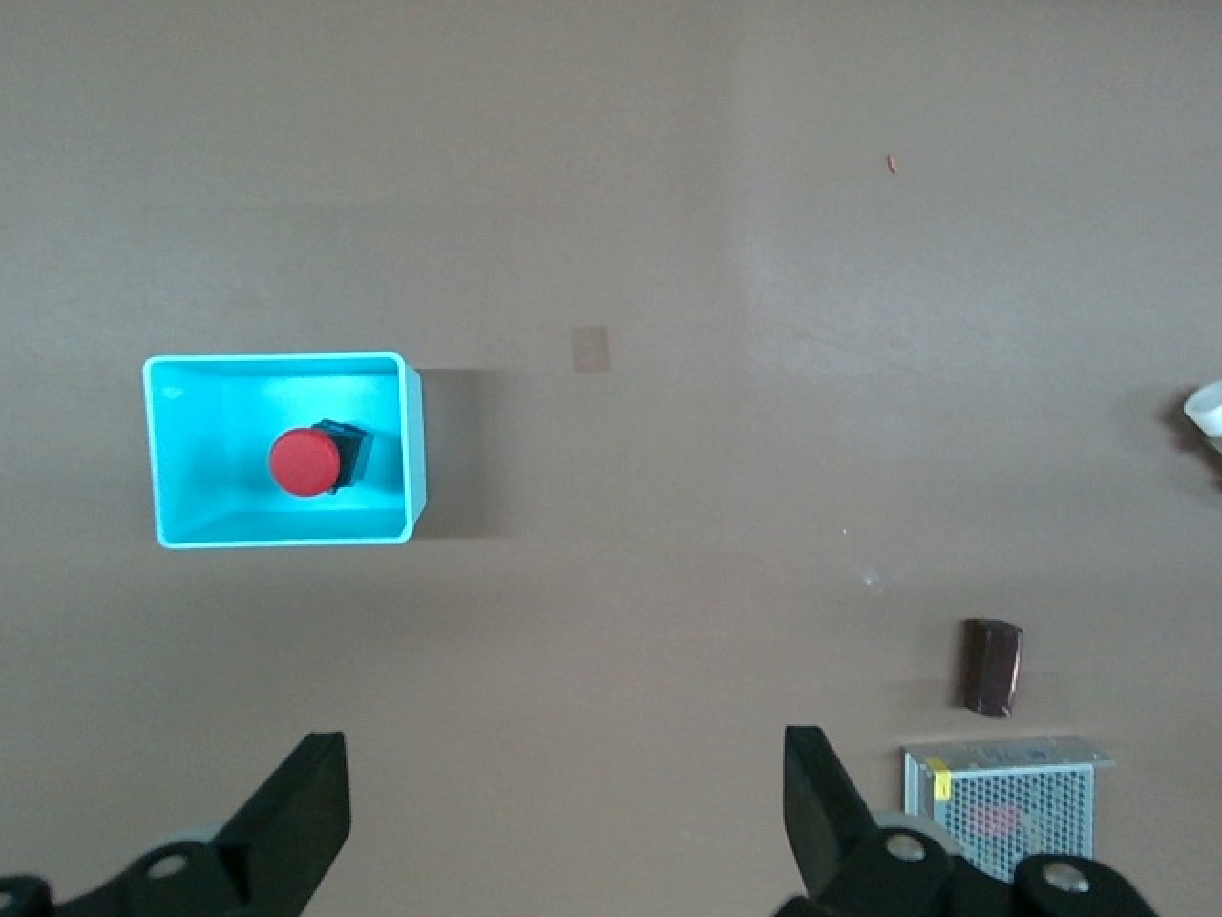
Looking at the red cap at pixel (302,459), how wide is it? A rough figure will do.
around 4 cm
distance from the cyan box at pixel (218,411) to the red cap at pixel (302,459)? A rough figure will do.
around 11 cm
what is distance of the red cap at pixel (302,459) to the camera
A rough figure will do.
around 41 cm
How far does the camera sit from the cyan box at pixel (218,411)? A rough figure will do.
around 47 cm
